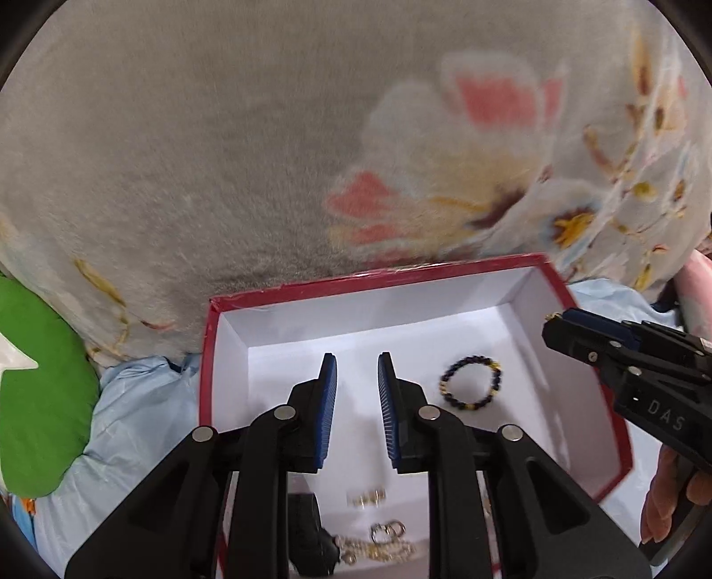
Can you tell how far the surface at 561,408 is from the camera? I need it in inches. 8.5 inches
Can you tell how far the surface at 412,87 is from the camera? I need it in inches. 4.5 inches
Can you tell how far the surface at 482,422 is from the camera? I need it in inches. 8.8 inches
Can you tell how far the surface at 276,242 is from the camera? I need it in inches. 7.6 inches
